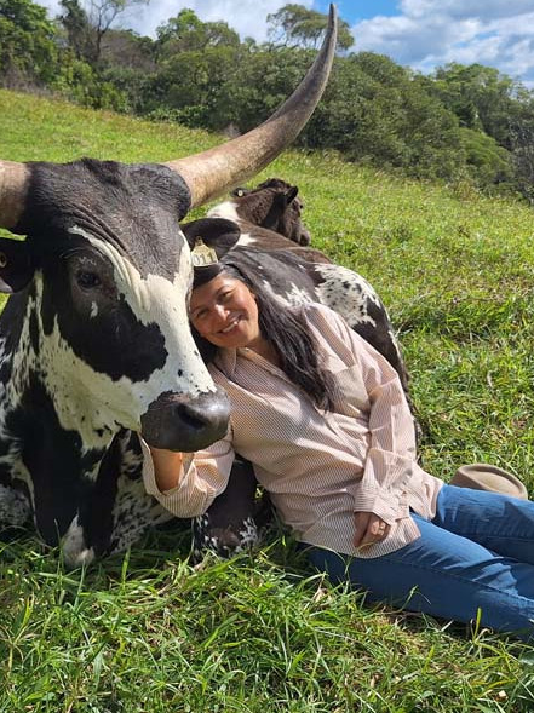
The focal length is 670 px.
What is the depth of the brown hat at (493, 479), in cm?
284.4
